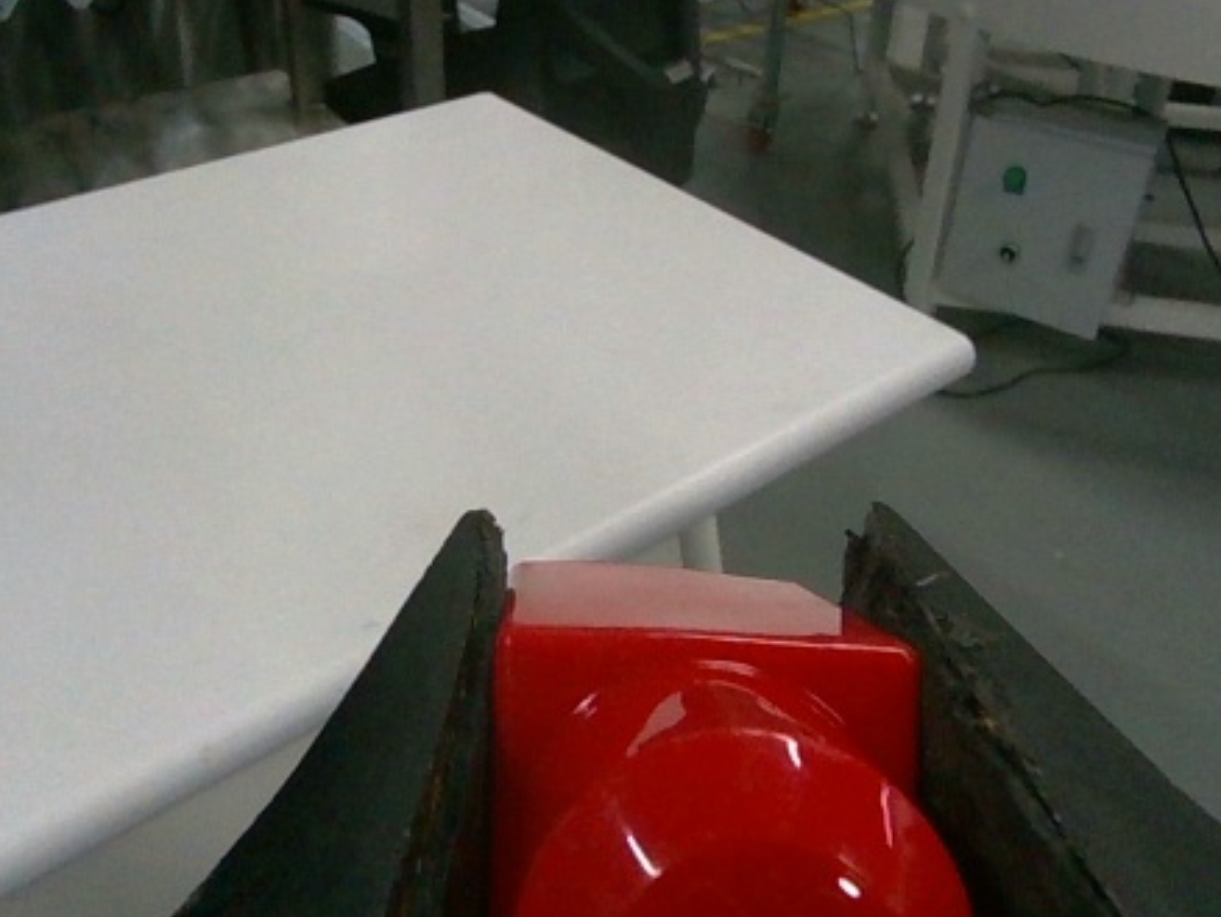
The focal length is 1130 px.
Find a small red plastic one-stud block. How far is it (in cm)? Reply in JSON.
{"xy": [712, 781], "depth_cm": 6.7}
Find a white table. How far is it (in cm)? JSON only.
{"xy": [163, 419], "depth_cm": 55.9}
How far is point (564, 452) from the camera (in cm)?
53.7
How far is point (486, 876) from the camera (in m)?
0.075
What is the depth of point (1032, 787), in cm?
7.1
